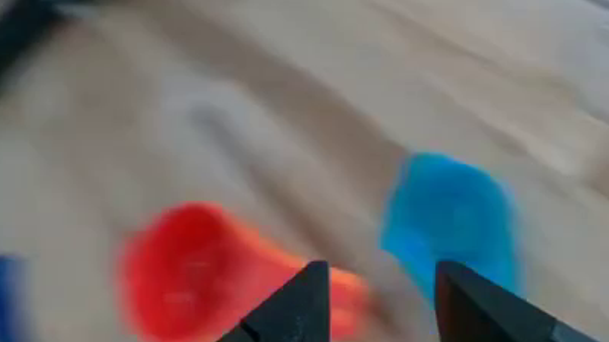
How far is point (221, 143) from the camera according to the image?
1.222 feet

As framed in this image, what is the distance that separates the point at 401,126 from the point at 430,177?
63 mm

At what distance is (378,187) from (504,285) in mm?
101

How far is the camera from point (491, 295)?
8.1 centimetres

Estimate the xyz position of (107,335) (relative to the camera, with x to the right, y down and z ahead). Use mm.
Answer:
(-137, 115, 349)

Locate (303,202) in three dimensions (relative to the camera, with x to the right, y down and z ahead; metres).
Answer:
(0.000, 0.021, 0.323)

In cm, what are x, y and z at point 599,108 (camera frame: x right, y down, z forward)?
(16.5, -3.5, 26.6)

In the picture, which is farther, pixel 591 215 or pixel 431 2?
pixel 431 2

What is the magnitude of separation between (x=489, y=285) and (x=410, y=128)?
232 mm

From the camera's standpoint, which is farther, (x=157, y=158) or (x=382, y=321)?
(x=157, y=158)

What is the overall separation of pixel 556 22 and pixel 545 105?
0.058 m

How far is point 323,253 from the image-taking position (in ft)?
0.996

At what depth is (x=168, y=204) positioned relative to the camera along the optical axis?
37.2 centimetres

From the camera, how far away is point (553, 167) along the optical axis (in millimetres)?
264

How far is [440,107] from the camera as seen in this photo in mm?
308

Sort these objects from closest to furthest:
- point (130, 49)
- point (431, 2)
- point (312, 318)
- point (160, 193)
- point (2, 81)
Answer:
point (312, 318)
point (431, 2)
point (160, 193)
point (130, 49)
point (2, 81)

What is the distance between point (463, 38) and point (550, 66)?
2.31 inches

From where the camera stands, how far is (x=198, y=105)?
398 mm

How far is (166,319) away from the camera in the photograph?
0.295 m

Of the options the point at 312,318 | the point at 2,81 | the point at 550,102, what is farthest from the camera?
the point at 2,81

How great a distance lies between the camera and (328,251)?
30.2 centimetres

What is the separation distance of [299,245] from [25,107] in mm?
338

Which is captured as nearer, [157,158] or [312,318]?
[312,318]
